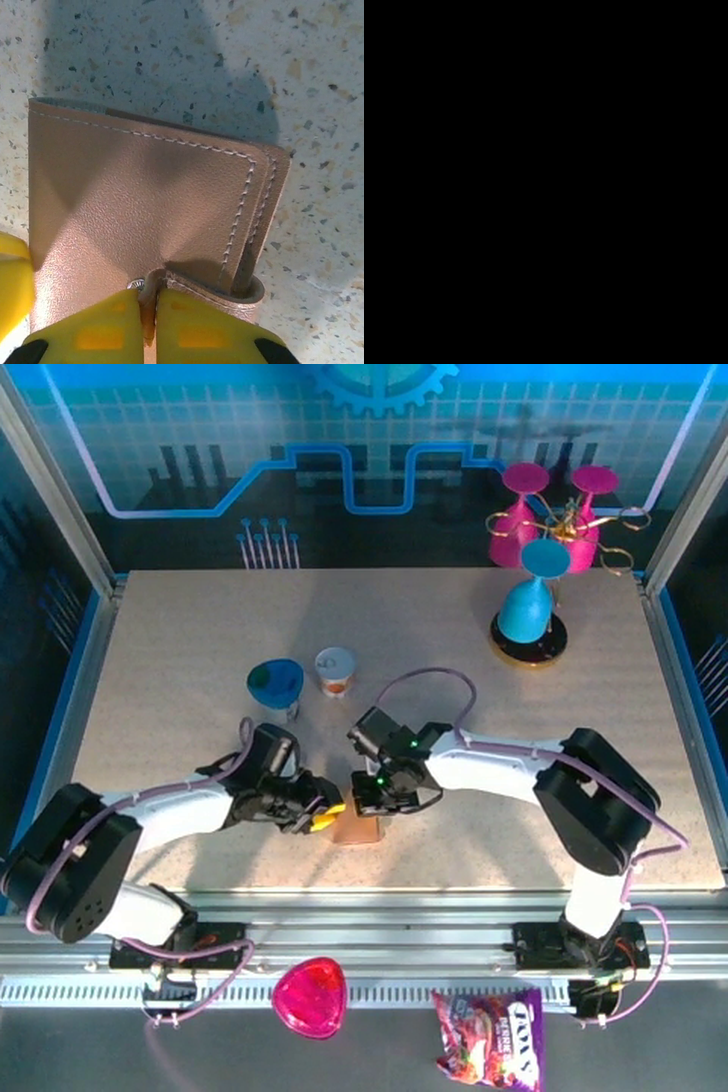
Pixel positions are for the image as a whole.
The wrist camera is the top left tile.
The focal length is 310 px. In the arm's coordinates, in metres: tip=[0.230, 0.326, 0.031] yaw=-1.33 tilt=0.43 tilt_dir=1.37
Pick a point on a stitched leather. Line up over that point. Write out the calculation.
Stitched leather: at (128, 197)
Going straight down, the gripper lands at: (172, 272)
Gap right in the image ≈ -0.007 m
Gap up in the image ≈ 0.033 m
Image right, in the arm's axes = (cos(yaw), sin(yaw)) = (cos(-1.33), sin(-1.33)) = (0.238, -0.971)
Image up, in the arm's axes = (-sin(yaw), cos(yaw)) = (0.971, 0.238)
Move = gap right · image right + gap up · image up = -0.007 · (0.238, -0.971) + 0.033 · (0.971, 0.238) = (0.030, 0.015) m
Goal = tip + move = (0.230, 0.326) + (0.030, 0.015) = (0.260, 0.341) m
Distance to move = √(0.030² + 0.015²) = 0.034 m
Lined up already (within 0.02 m)? 0.034 ≥ 0.02, so no
